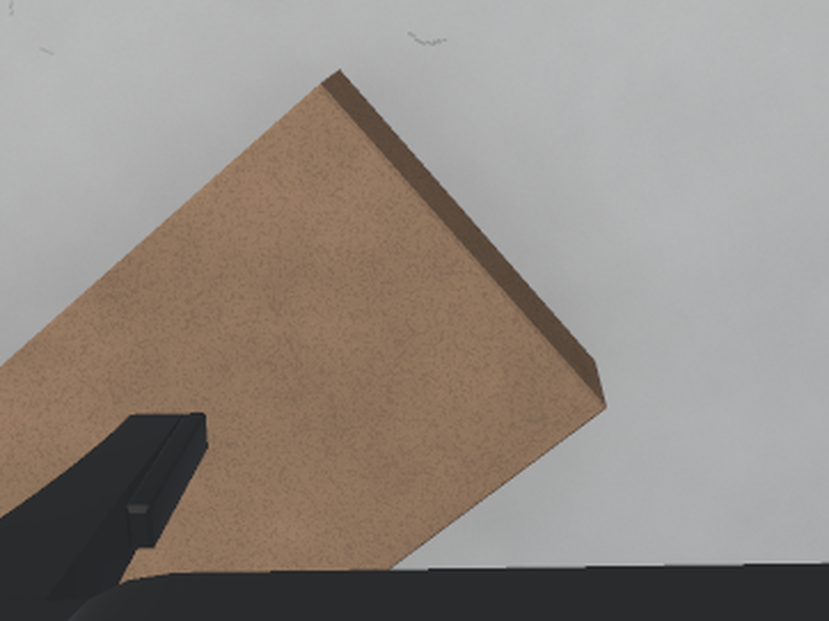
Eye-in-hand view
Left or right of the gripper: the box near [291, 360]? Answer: left
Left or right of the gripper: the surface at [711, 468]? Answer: right
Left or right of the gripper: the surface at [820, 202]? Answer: right
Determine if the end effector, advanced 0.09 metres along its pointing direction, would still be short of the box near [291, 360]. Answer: yes
